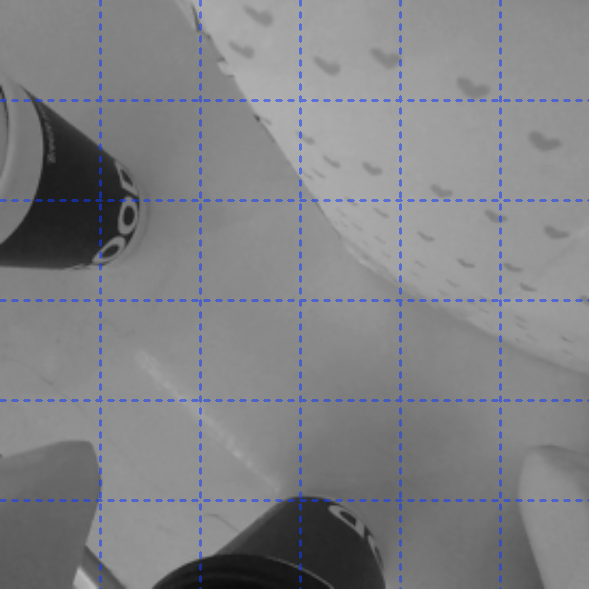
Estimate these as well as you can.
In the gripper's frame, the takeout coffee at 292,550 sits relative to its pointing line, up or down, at 3 in down.
